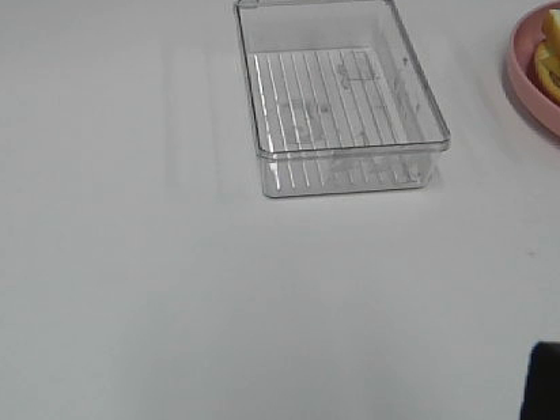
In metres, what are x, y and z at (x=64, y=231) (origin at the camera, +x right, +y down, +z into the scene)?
(-0.148, 0.015, 0.455)

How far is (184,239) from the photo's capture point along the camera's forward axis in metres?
0.456

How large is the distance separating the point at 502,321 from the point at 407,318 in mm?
59

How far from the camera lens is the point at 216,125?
534mm

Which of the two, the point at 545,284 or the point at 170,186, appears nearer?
the point at 545,284

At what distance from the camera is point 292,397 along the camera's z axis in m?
0.384

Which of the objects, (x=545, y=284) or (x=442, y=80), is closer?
(x=545, y=284)

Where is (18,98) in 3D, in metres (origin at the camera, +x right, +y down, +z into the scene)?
(-0.214, -0.091, 0.543)

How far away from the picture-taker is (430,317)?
42.6 centimetres

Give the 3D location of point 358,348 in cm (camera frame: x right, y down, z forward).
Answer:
(4.7, 8.4, 40.8)

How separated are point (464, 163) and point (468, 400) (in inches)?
7.70

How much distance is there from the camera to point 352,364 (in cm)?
40.0

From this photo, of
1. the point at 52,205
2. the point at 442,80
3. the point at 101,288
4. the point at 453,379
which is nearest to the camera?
the point at 453,379

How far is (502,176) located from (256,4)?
0.243 metres

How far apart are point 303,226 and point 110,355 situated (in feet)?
0.519

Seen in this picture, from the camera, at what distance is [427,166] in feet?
1.592

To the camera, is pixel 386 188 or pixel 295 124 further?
pixel 295 124

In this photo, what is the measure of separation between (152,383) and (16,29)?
382mm

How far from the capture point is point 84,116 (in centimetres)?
53.3

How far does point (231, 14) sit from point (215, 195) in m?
0.230

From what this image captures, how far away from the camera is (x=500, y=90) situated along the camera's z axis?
578 mm

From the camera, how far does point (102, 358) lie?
394mm

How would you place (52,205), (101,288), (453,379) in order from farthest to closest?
(52,205) → (101,288) → (453,379)
